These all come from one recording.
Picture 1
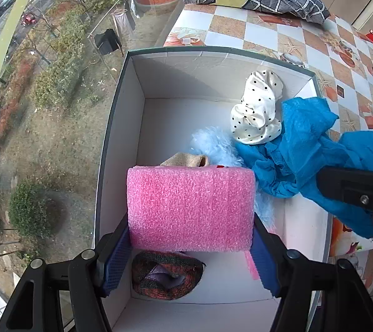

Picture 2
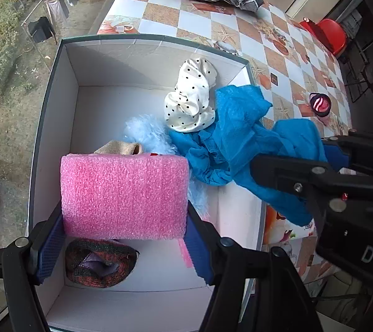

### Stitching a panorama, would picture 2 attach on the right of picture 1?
Yes

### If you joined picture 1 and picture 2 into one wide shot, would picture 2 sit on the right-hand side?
Yes

